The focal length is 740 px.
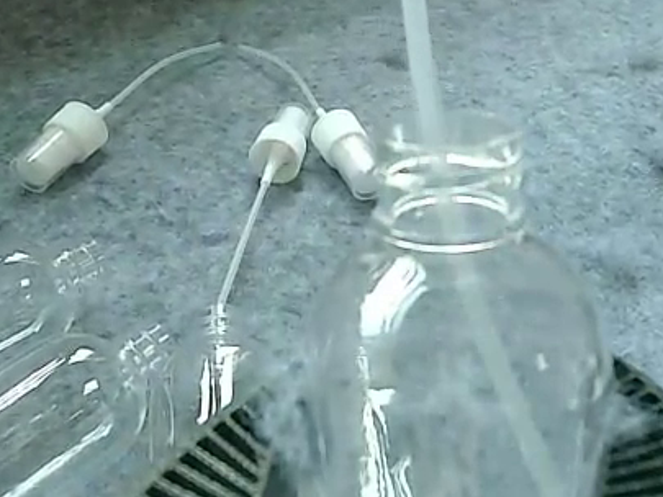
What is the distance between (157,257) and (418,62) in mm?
193

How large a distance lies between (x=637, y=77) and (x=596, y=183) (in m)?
0.117

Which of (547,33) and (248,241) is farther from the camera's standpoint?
(547,33)

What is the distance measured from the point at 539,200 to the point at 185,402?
18.1 centimetres

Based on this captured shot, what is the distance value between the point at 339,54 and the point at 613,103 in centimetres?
15.2

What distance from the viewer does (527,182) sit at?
339 millimetres

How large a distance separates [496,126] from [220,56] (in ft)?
0.509

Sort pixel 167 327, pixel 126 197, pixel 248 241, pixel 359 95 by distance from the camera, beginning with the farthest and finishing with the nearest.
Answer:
pixel 359 95, pixel 126 197, pixel 248 241, pixel 167 327

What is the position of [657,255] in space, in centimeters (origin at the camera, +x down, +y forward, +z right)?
(0.3, 30.7, 13.7)

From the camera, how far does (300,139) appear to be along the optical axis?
32.6 centimetres

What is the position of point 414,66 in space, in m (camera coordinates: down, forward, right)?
(-0.099, 0.402, 0.045)

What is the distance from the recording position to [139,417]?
23.5 centimetres

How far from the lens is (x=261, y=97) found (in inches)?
15.03

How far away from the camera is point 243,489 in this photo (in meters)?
0.101

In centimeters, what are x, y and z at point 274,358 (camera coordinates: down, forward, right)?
(3.8, 25.5, -2.0)

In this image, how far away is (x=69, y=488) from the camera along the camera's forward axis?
0.216m

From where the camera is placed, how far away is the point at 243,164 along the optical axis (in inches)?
13.30

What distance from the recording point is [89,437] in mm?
229

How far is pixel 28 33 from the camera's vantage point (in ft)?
1.351

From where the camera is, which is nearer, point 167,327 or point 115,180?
point 167,327

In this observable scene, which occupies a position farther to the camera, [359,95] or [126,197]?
[359,95]

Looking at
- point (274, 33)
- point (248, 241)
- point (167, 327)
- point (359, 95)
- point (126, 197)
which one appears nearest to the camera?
point (167, 327)

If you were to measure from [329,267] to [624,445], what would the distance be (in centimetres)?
19.4
